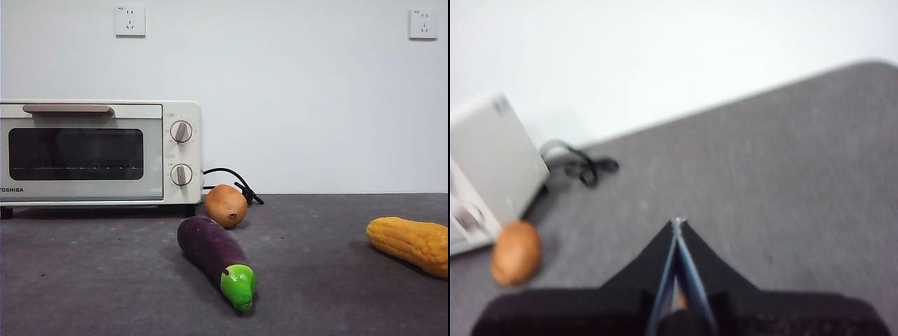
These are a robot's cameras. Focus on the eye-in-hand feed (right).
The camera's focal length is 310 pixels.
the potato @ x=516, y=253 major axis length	9 centimeters
